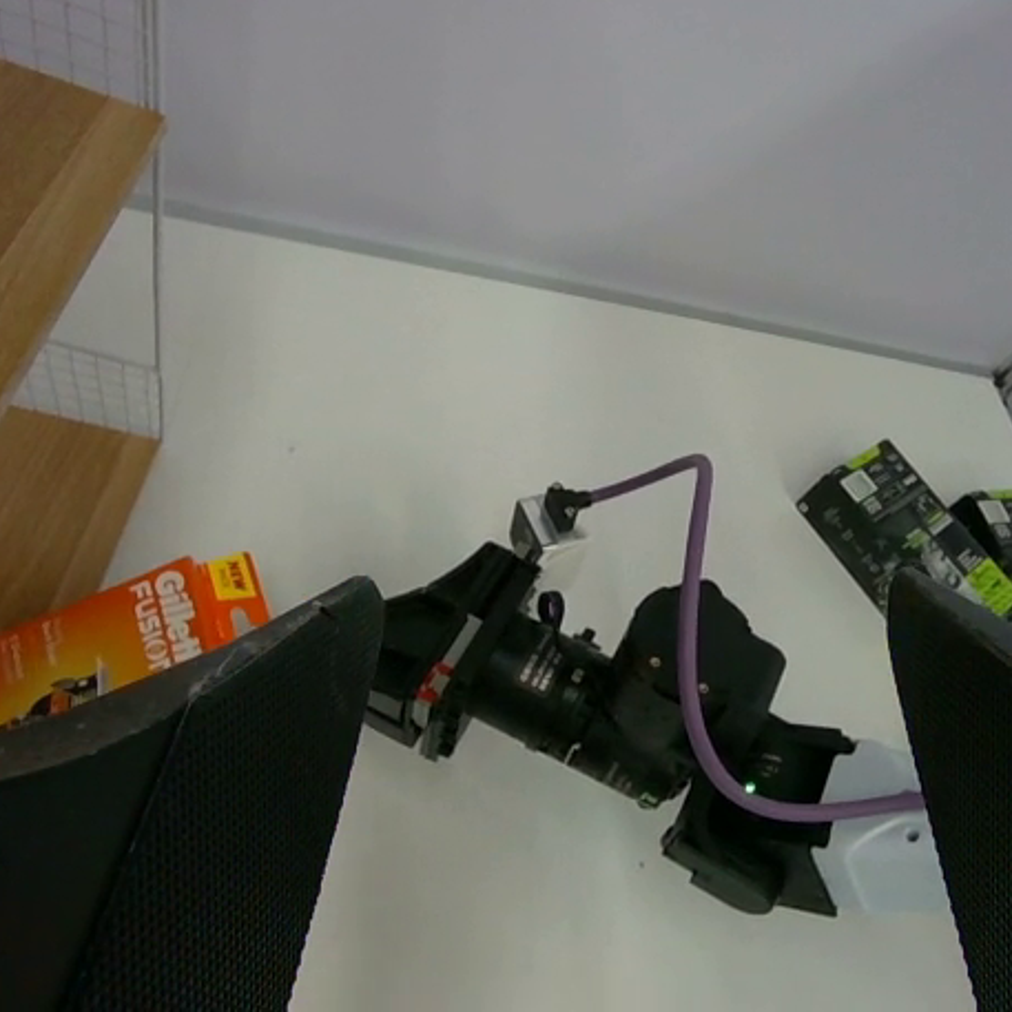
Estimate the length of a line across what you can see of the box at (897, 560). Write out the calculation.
Physical size ≈ 10.2 cm
Edge pixels: (863, 590), (949, 517)
Size in the image = √((949 − 863)² + (590 − 517)²) = 113 px
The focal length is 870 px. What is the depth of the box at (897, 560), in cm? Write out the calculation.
Distance from the camera = focal length × physical size / size in the image = 870 × 10.2 / 113 = 78.5 cm
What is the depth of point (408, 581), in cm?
57.6
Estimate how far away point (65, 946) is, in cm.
6.9
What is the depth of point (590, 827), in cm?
53.7
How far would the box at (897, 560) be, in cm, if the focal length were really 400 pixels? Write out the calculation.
Distance from the camera = focal length × physical size / size in the image = 400 × 10.2 / 113 = 36.1 cm
